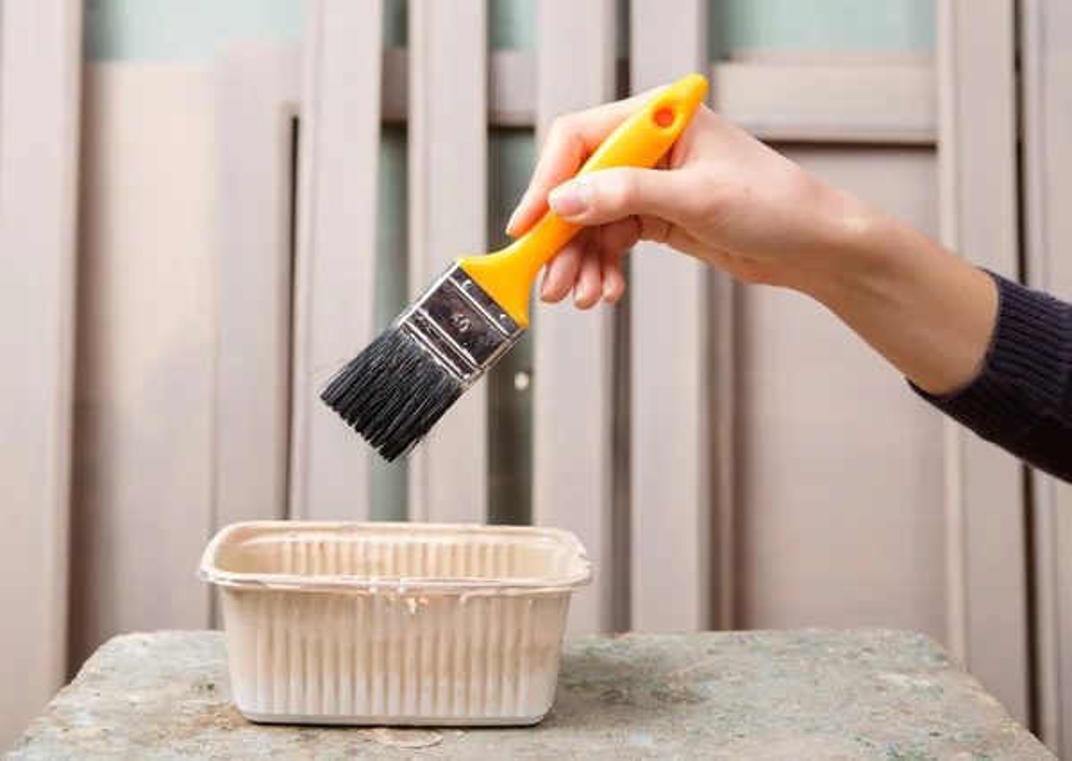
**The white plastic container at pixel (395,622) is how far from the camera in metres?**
0.696

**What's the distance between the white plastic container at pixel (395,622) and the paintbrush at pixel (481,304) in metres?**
0.144

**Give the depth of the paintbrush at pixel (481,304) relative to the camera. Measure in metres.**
0.718

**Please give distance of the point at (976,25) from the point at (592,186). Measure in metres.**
0.406

